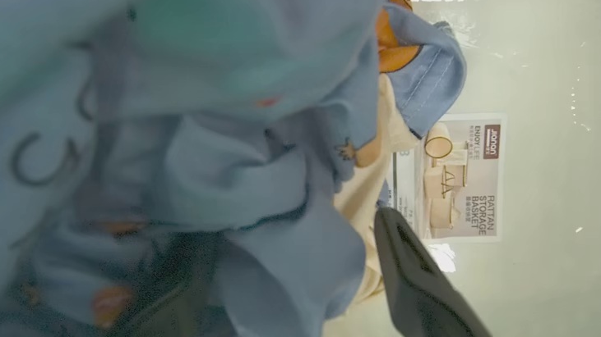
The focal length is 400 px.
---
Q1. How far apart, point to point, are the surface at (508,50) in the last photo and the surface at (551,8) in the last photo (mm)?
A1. 23

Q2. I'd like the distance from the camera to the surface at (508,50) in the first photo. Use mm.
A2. 158

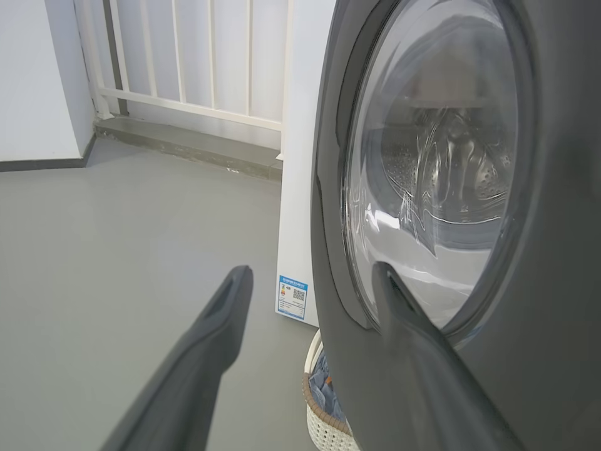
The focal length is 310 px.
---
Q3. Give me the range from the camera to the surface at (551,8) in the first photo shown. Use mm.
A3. 152

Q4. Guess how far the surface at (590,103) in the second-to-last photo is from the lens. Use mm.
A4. 160

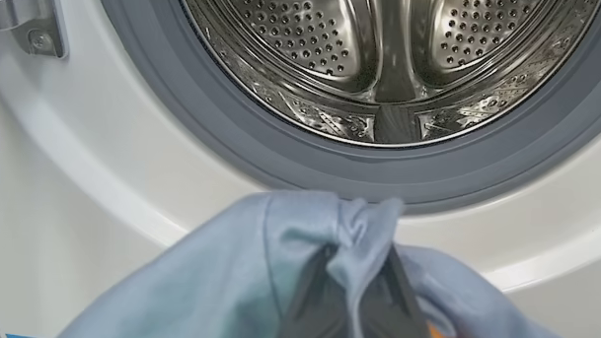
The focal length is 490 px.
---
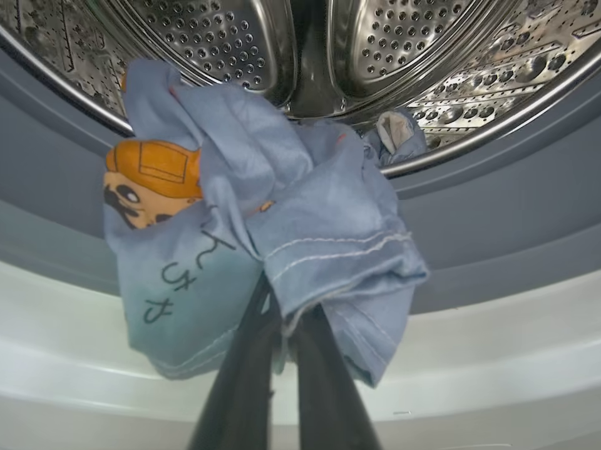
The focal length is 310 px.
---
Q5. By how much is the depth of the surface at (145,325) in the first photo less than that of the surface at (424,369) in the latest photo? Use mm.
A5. 90

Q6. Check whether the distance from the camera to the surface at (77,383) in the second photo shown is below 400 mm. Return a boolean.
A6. false

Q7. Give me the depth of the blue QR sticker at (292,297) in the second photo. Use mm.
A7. 639

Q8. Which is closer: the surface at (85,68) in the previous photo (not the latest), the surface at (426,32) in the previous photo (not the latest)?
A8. surface at (85,68) in the previous photo (not the latest)

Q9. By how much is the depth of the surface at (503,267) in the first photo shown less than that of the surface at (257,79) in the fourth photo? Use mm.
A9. 195

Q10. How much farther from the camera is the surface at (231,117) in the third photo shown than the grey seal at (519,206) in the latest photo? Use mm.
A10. 183

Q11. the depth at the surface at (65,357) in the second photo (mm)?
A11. 562

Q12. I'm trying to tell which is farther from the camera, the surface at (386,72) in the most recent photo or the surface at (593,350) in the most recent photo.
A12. surface at (386,72) in the most recent photo

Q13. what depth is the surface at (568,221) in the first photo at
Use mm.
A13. 168

